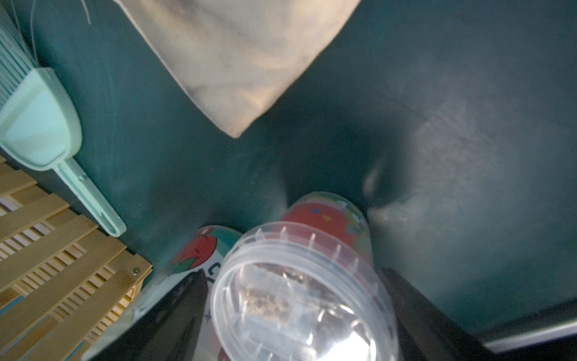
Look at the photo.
- At what distance from the camera does pixel (85,336) appear?
- around 0.168 metres
- At what distance from the camera does pixel (186,73) appear?
- around 0.117 metres
- At what distance from the camera does pixel (454,186) appear?
- around 0.108 metres
- At what distance from the camera does pixel (147,118) appear?
- around 0.145 metres
- At what distance from the camera does pixel (132,53) appear?
- around 0.128 metres
- At what distance from the camera does pixel (154,54) appear?
- around 0.124 metres
- depth from camera for pixel (375,307)
- around 0.068 metres
